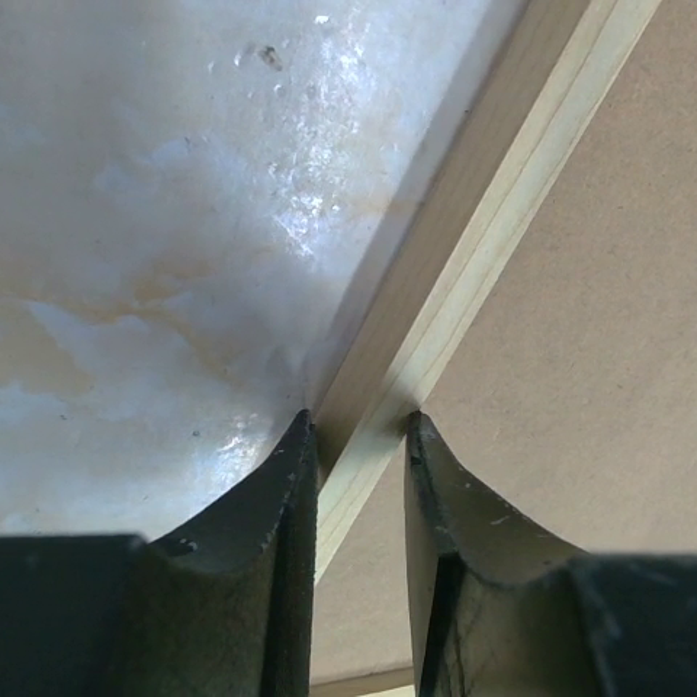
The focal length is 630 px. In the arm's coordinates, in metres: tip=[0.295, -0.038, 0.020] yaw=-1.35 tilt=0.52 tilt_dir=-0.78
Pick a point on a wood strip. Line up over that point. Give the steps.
Wood strip: at (569, 42)
Spot straight below the gripper: (364, 429)
Gap right in the picture ≈ 0.037 m
Gap up in the picture ≈ 0.083 m
Picture right, in the arm's axes = (cos(yaw), sin(yaw)) = (cos(-1.35), sin(-1.35)) = (0.219, -0.976)
Picture up, in the arm's axes = (-sin(yaw), cos(yaw)) = (0.976, 0.219)
Move = gap right × picture right + gap up × picture up = 0.037 × (0.219, -0.976) + 0.083 × (0.976, 0.219) = (0.089, -0.018) m
Target = tip + move = (0.295, -0.038) + (0.089, -0.018) = (0.384, -0.056) m
Distance to move = √(0.089² + (-0.018)²) = 0.091 m
Lined up to begin with (within 0.02 m)? 0.091 ≥ 0.02, so no
